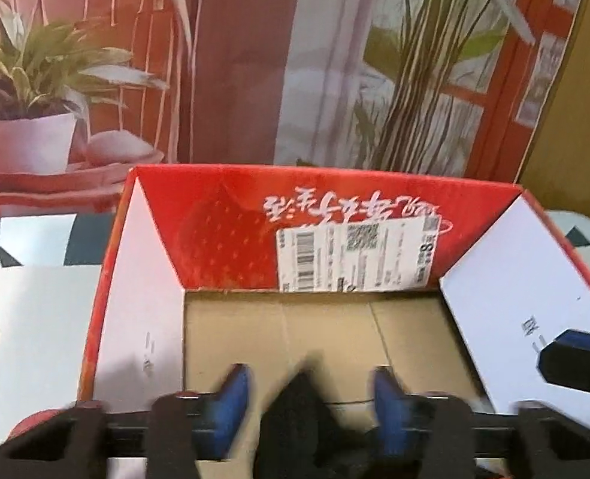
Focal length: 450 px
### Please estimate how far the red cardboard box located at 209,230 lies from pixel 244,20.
302 millimetres

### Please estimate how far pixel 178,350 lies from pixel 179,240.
82 millimetres

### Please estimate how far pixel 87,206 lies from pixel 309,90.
355 millimetres

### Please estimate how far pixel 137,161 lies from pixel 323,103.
265 millimetres

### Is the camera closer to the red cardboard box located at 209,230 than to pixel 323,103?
yes

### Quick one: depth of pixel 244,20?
487 millimetres

